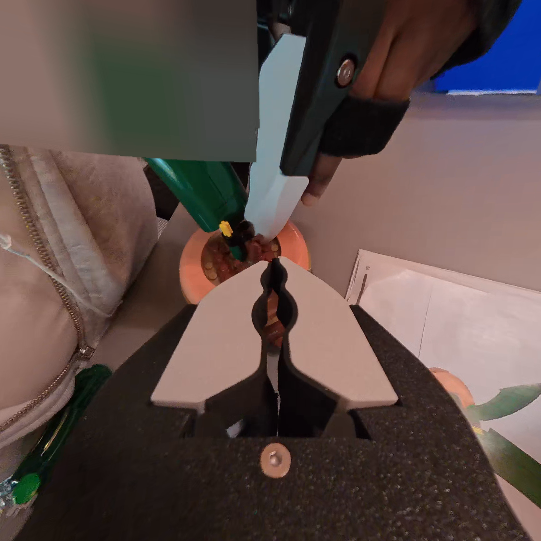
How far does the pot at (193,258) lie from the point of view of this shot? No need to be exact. The camera is 16 cm from the pot at (193,258).
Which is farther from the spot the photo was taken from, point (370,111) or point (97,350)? The farther one is point (97,350).
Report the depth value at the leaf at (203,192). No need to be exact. Approximately 12 cm.
